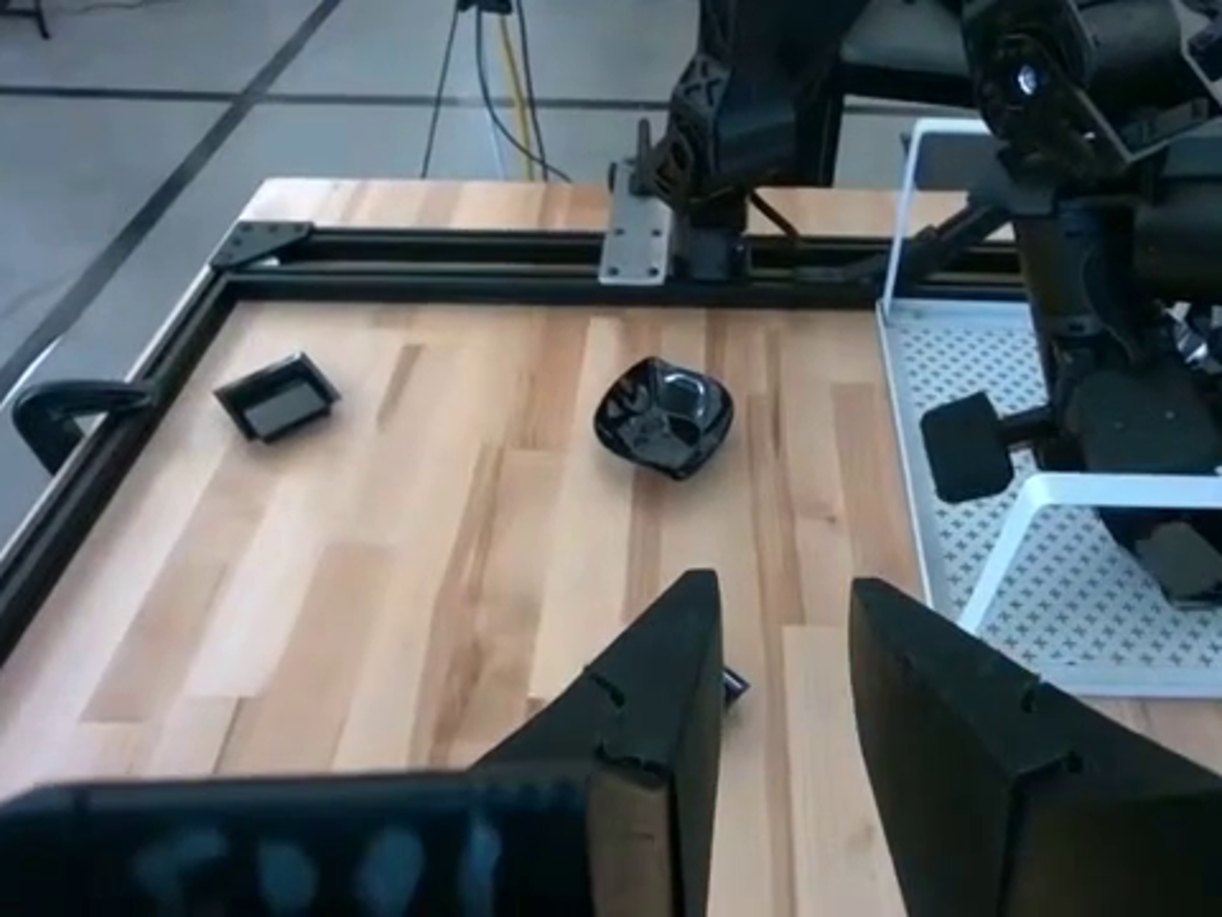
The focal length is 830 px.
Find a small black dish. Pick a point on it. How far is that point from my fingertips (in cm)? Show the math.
Where the fingertips would meet: pixel (796, 610), depth ≈ 11.0 cm
Small black dish: pixel (665, 416), depth ≈ 52.2 cm
Forward = object depth − fingertip depth = 52.2 − 11.0 = 41.2 cm
Right of the fingertips ≈ -4.4 cm
Down from the fingertips ≈ -5.0 cm
Total distance = √(forward² + right² + down²) = √(41.2² + (-4.4)² + (-5.0)²) = 41.7 cm
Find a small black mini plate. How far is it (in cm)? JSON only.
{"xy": [286, 396], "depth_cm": 54.3}
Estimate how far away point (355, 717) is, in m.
0.408
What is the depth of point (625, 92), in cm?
279.1
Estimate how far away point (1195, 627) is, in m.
0.452
